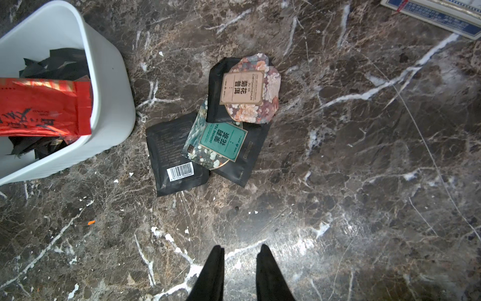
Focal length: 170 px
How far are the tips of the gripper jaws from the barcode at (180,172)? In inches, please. 5.8 inches.
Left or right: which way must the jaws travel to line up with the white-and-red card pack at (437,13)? Right.
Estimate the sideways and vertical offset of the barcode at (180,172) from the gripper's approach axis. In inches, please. Left by 3.0 inches, down by 1.2 inches.
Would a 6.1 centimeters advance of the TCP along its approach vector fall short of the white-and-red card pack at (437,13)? Yes.
